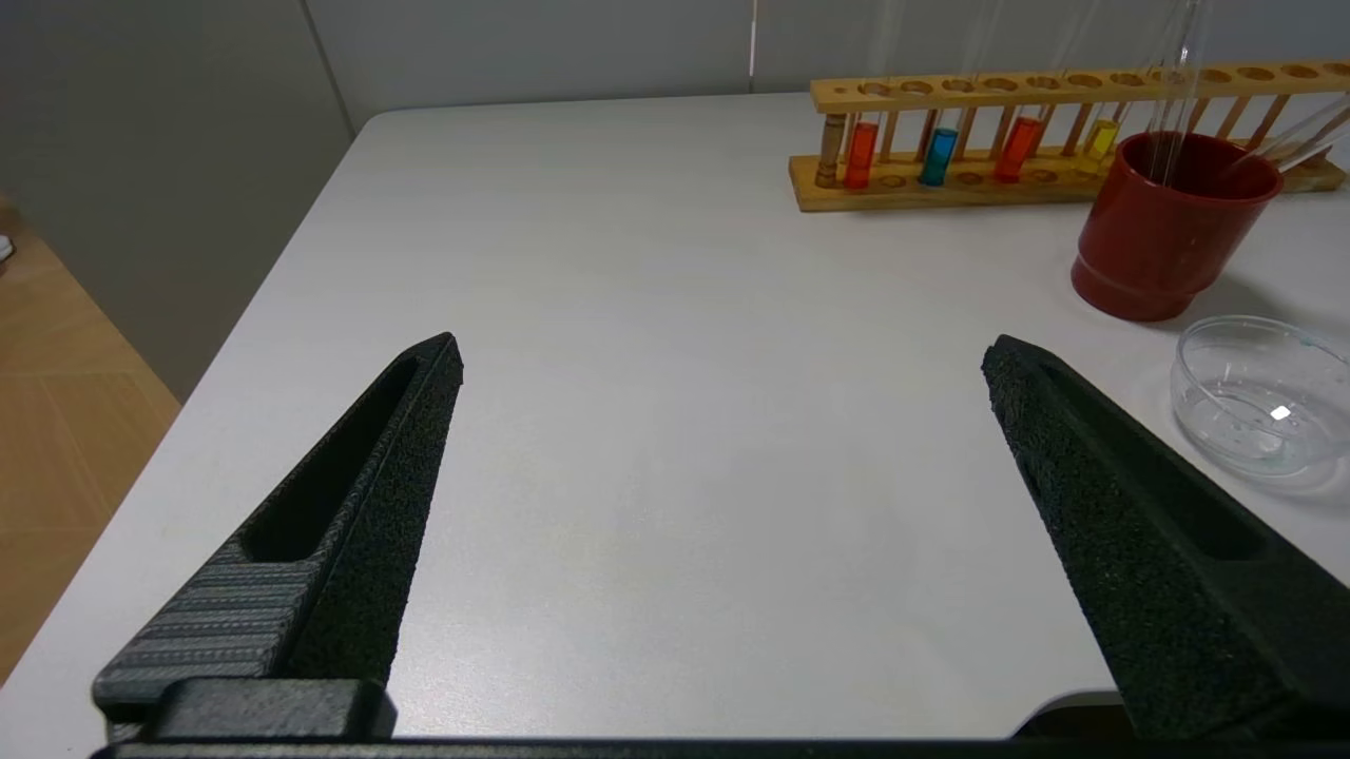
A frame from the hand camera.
<question>Which lies at the greater depth: the wooden rack @ 892,96 or the red cup @ 1160,238?
[A] the red cup
[B] the wooden rack</question>
<answer>B</answer>
<question>Please estimate the real-world length of the red cup @ 1160,238, taking its longest visible dimension.
[A] 224 mm
[B] 436 mm
[C] 115 mm
[D] 59 mm</question>
<answer>C</answer>
